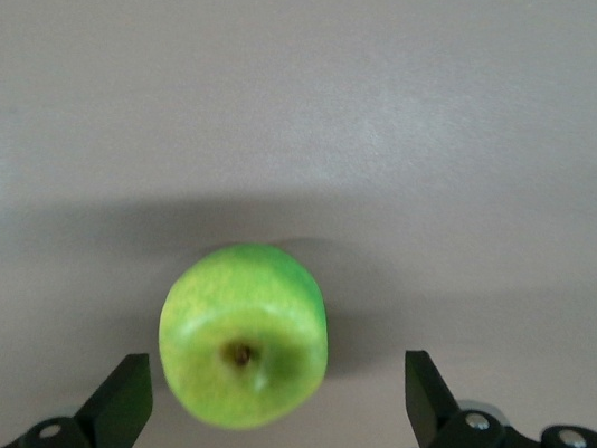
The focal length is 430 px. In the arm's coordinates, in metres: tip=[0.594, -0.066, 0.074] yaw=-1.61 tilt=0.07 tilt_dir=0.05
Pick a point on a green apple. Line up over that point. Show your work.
Green apple: at (243, 318)
Going straight down, the gripper lands at: (280, 346)
Gap right in the image ≈ -0.014 m
Gap up in the image ≈ 0.012 m
Image right, in the arm's axes = (cos(yaw), sin(yaw)) = (cos(-1.61), sin(-1.61)) = (-0.039, -0.999)
Image up, in the arm's axes = (-sin(yaw), cos(yaw)) = (0.999, -0.039)
Move = gap right * image right + gap up * image up = -0.014 * (-0.039, -0.999) + 0.012 * (0.999, -0.039) = (0.013, 0.014) m
New position = tip + move = (0.594, -0.066) + (0.013, 0.014) = (0.607, -0.052) m
Distance to move = sqrt(0.013^2 + 0.014^2) = 0.019 m
Lined up already (within 0.02 m)? 0.019 < 0.02, so yes
